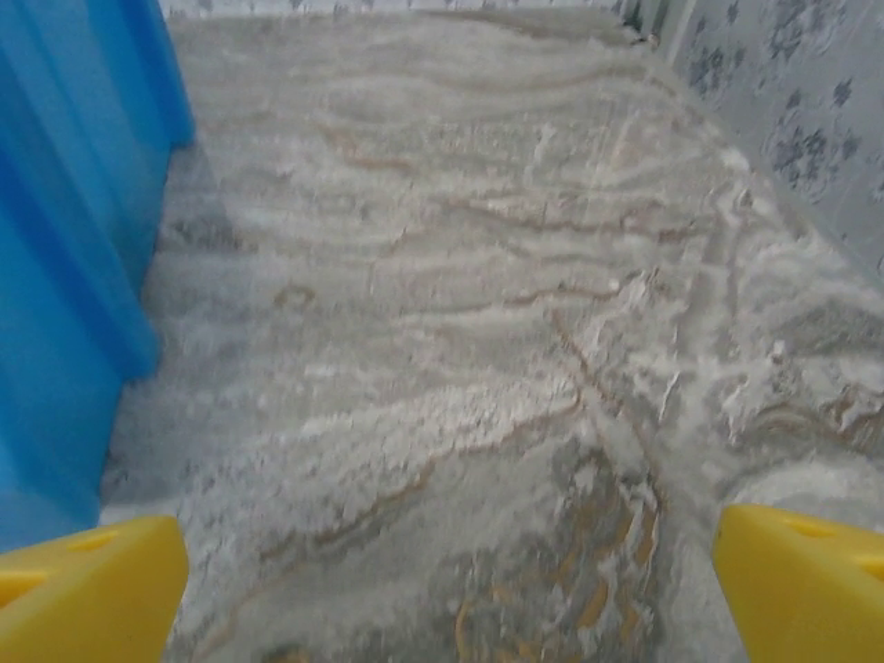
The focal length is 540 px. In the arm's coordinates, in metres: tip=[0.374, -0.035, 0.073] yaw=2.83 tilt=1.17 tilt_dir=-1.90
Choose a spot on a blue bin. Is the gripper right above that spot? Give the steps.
Blue bin: pixel (93, 102)
Going straight down, the gripper lands at: (440, 621)
Gap right in the image ≈ -0.114 m
Gap up in the image ≈ 0.136 m
Image right, in the arm's axes = (cos(yaw), sin(yaw)) = (cos(2.83), sin(2.83)) = (-0.952, 0.307)
Image up, in the arm's axes = (-sin(yaw), cos(yaw)) = (-0.307, -0.952)
Move = gap right × image right + gap up × image up = -0.114 × (-0.952, 0.307) + 0.136 × (-0.307, -0.952) = (0.067, -0.164) m
Goal = tip + move = (0.374, -0.035) + (0.067, -0.164) = (0.441, -0.199) m
Length of the move = √(0.067² + (-0.164)²) = 0.177 m
Lined up (within 0.02 m)? 0.177 ≥ 0.02, so no
